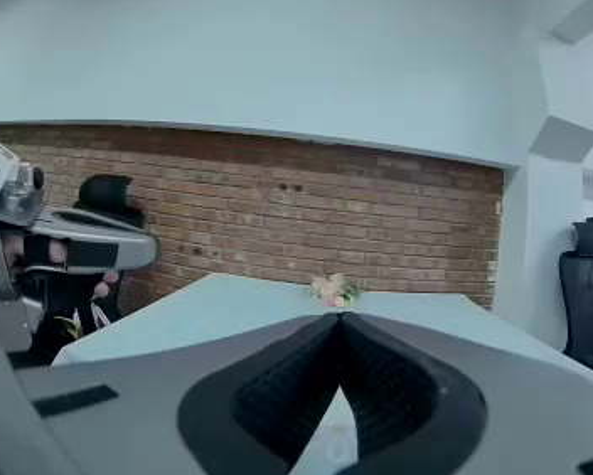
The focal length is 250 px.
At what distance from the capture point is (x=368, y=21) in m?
0.91

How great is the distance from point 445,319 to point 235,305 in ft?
2.41

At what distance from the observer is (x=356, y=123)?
0.97 meters

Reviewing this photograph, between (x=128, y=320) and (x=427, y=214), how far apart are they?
1.20 metres

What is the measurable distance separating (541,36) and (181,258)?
82.18 inches

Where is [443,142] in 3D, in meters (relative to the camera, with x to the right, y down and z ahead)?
(0.638, -0.404, 0.930)

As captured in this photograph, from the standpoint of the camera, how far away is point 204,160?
47.26 inches

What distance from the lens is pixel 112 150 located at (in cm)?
126.2

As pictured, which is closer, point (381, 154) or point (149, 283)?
point (381, 154)

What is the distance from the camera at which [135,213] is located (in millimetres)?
1125

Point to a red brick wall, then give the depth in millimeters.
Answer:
(267, 209), 1184 millimeters

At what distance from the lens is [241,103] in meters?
1.02

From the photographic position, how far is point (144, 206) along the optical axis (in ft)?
4.13

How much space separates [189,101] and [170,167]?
1.126ft

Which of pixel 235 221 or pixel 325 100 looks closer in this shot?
pixel 325 100

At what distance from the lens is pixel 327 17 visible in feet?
3.07

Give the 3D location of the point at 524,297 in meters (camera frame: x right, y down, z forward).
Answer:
(1.020, 0.328, 0.893)

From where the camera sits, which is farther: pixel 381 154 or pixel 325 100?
pixel 381 154
